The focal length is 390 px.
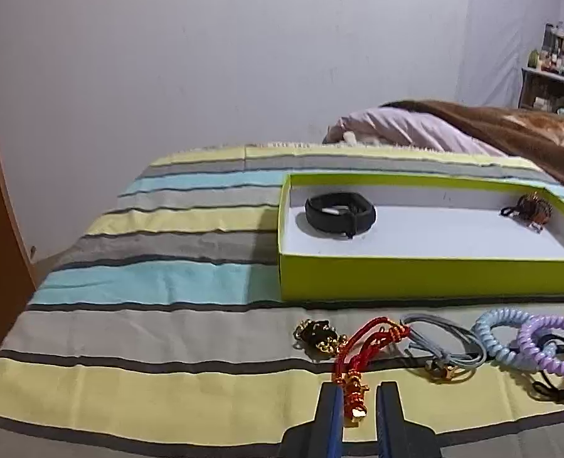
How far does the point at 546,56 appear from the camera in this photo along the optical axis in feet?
6.490

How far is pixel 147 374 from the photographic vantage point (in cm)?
19.6

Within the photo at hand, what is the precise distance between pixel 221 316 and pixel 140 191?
0.261 meters

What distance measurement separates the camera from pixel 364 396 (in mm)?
177

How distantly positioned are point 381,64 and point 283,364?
5.389 feet

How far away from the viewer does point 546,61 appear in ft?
6.468

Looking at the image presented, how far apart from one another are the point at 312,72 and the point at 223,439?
4.853 feet

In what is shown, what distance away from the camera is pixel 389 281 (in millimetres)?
235

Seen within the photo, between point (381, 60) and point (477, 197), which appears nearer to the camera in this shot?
point (477, 197)

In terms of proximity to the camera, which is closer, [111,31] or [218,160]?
[218,160]

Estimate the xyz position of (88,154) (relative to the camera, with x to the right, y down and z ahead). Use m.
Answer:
(-0.667, -0.271, 1.186)

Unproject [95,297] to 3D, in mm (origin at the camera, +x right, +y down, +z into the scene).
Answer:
(-141, 44, 262)

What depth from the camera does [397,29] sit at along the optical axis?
151.8 cm

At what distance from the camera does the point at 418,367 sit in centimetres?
19.1

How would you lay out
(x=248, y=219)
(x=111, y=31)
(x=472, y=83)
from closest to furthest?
(x=248, y=219)
(x=111, y=31)
(x=472, y=83)

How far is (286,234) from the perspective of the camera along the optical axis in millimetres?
324

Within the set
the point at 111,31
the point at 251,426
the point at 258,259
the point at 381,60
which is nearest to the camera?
the point at 251,426

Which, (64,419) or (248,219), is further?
(248,219)

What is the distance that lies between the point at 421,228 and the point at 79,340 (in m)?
0.287

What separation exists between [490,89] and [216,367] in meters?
2.362

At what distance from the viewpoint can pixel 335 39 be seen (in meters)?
1.419

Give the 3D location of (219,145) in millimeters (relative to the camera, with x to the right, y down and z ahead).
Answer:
(-239, -312, 1405)

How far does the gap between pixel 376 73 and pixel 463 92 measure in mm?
647
